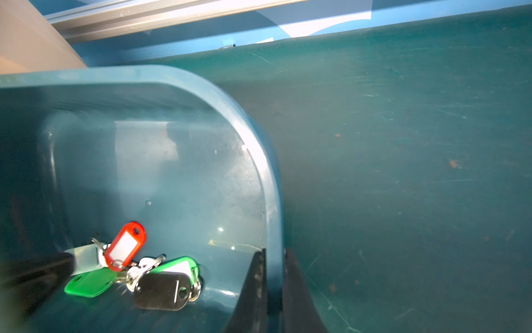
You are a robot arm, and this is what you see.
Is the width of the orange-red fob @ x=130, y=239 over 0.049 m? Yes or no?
No

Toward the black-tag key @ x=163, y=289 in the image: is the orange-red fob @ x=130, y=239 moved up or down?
Down

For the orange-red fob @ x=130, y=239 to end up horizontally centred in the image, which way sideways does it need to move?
Right

